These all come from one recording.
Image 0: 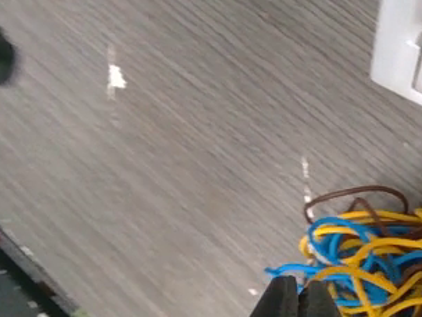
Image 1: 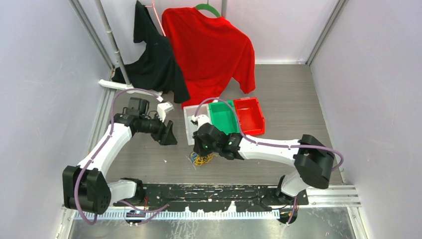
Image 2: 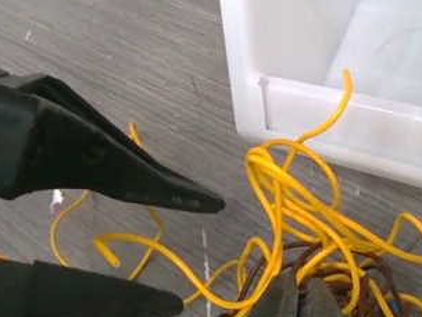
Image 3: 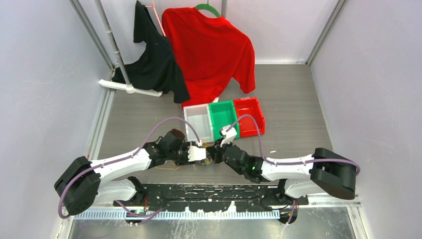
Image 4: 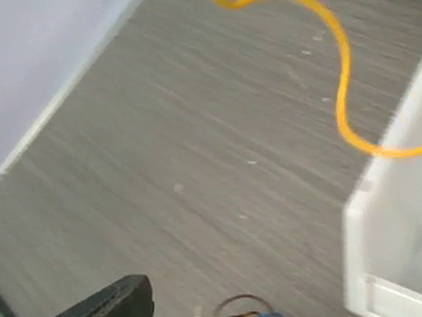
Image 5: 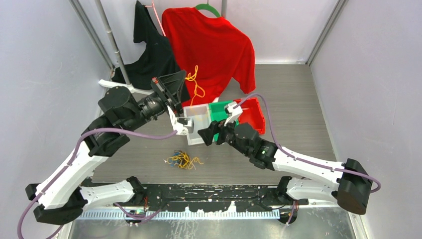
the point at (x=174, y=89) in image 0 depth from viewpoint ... 0.268 m
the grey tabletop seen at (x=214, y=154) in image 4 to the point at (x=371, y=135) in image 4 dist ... 0.134 m
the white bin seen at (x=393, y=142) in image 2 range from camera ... 0.200 m
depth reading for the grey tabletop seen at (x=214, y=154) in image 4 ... 0.489 m
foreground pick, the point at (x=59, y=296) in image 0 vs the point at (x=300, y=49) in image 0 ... The point at (x=300, y=49) in image 0
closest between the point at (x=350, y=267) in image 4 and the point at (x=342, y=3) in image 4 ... The point at (x=350, y=267) in image 4
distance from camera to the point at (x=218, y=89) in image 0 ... 0.257 m
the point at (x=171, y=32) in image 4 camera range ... 0.605 m
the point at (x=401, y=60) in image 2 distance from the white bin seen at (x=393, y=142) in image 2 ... 0.067 m
